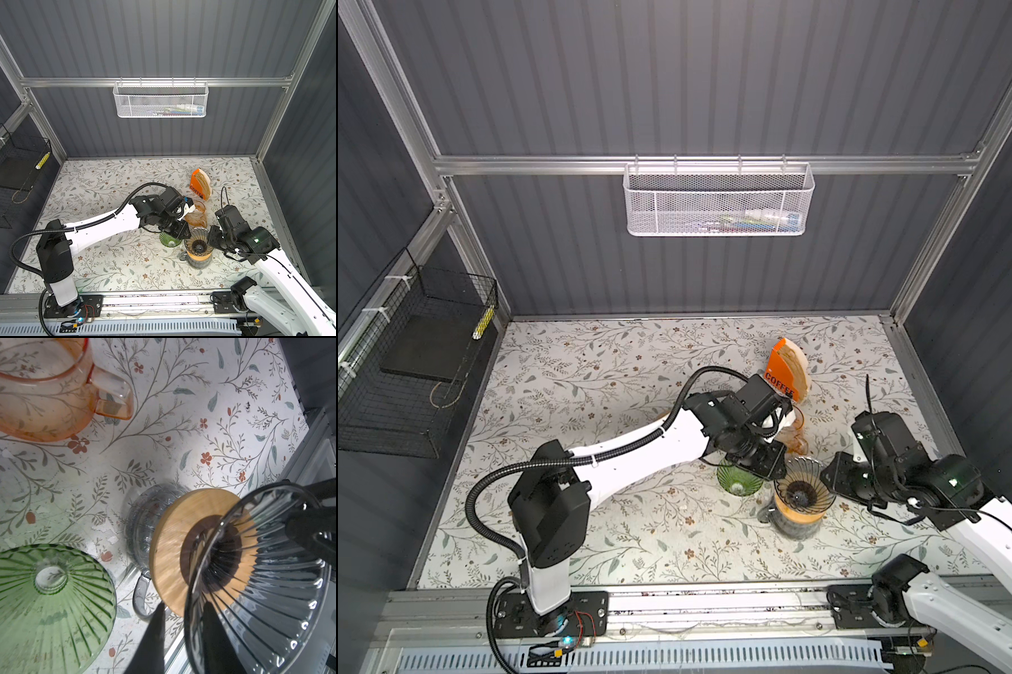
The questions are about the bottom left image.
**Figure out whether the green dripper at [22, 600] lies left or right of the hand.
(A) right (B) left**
(B) left

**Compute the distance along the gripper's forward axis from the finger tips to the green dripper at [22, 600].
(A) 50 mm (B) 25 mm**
(A) 50 mm

